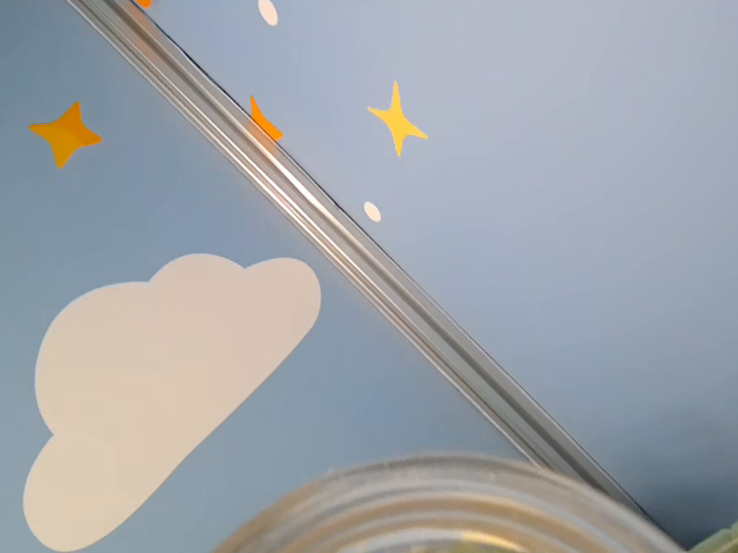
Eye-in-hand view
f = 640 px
the spot at <297, 34> camera depth (centimeters) = 54.0
sensor-to-spot at <186, 103> distance (centimeters) = 66.0
the spot at <261, 222> depth beyond the spot at <41, 466> (centimeters) = 12.7
the spot at <481, 292> ↔ the spot at <297, 34> distance (centimeters) = 24.8
depth of the spot at <115, 242> (centimeters) = 60.2
the spot at <284, 477> camera range (centimeters) = 56.1
Euclidean distance the spot at <115, 242> to the spot at <186, 103> (centimeters) = 14.8
3D dist the spot at <261, 222> to the spot at <284, 477> (centimeters) = 23.2
